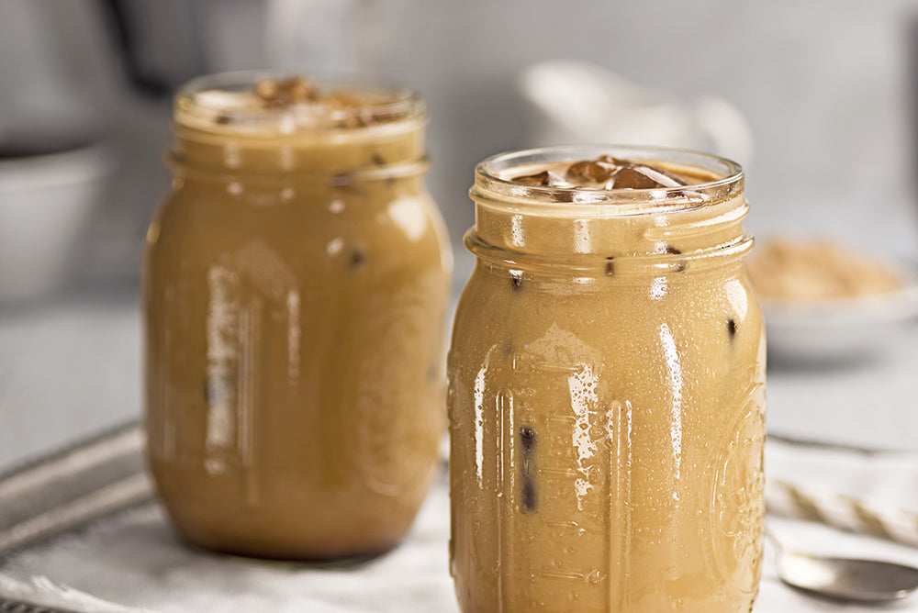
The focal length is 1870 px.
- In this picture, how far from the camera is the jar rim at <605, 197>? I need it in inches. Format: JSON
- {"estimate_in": 17.4}
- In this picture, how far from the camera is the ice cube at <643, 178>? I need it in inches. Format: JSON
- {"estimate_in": 17.7}
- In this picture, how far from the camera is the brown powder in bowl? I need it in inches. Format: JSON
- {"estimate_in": 31.1}
